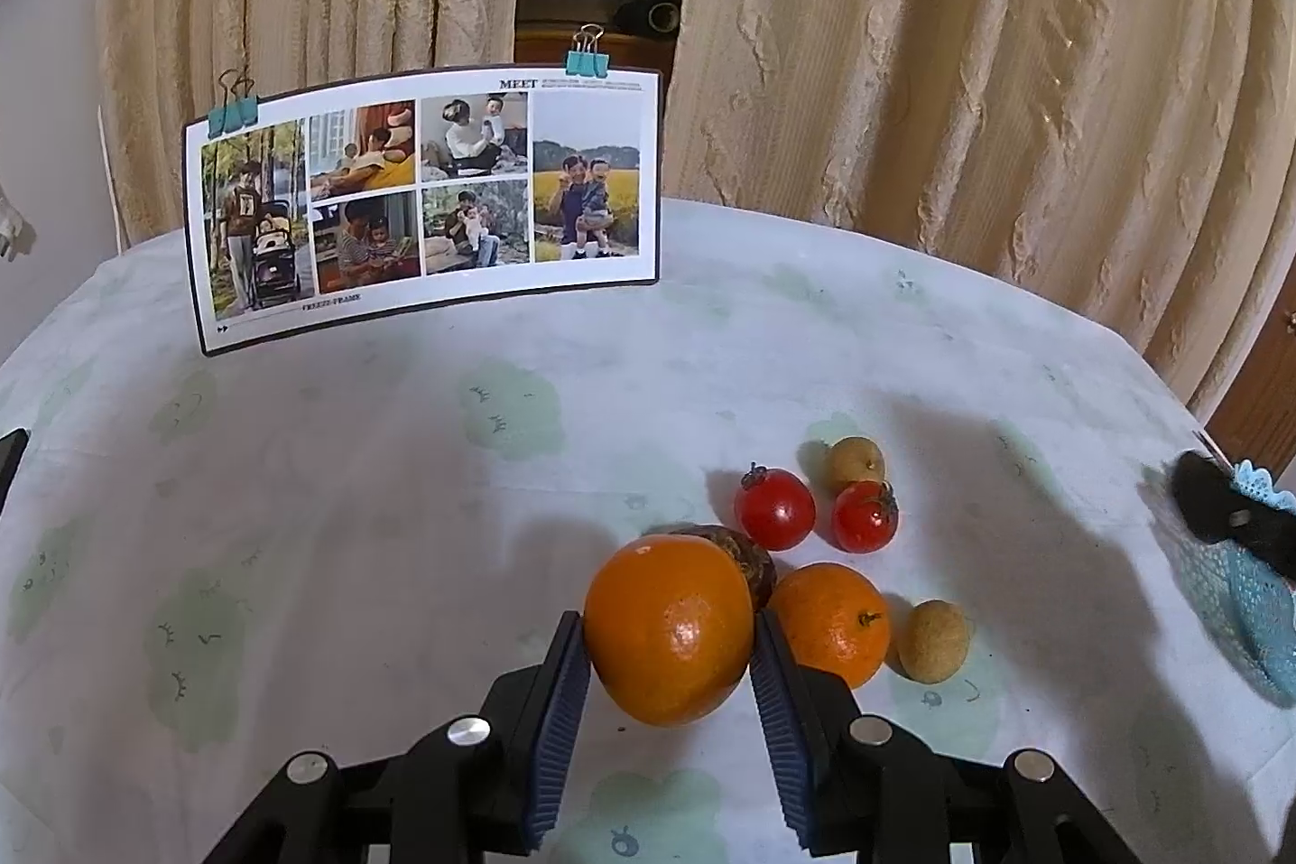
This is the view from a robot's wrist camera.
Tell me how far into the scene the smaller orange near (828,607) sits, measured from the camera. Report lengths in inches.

about 5.8 inches

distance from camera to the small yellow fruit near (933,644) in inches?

about 6.3 inches

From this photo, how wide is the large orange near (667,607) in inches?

about 1.3 inches

